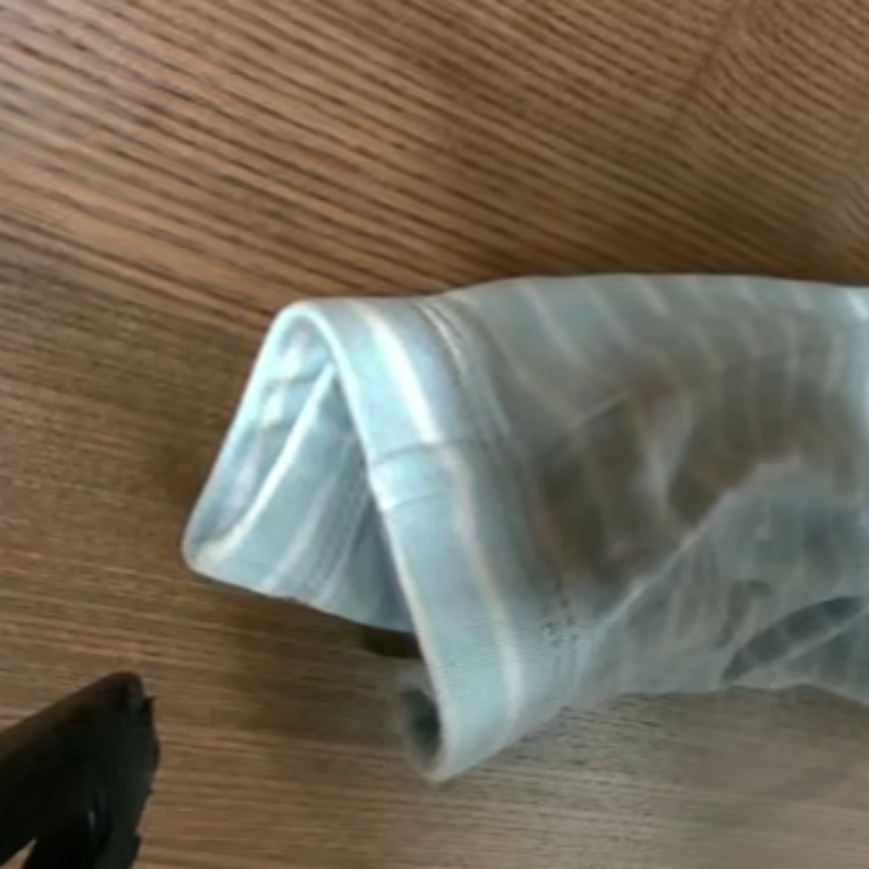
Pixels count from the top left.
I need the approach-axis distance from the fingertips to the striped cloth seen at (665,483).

Approx. 62 mm.

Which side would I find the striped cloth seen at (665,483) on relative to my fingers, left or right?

Right.

